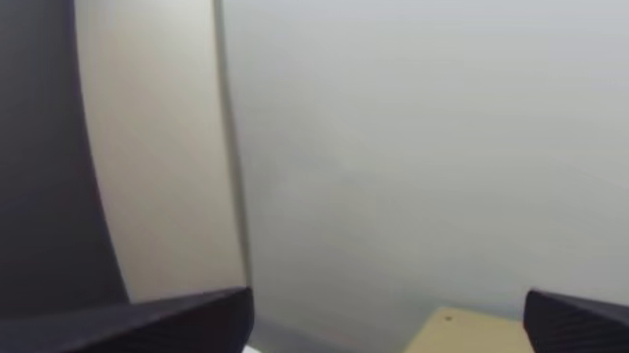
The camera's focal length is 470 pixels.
The surface at (425,165) has a depth from the camera of 605 millimeters.
The z-distance from the camera to the surface at (187,318) is 81 millimeters.
In this image, the depth of the surface at (532,111) is roughly 504 millimeters.
The distance from the camera to the surface at (49,185) is 1052 millimeters.
From the lens, the surface at (233,249) is about 882 millimeters away.
Comparing how far the surface at (49,34) and the surface at (617,350) are from the camera, the farther is the surface at (49,34).
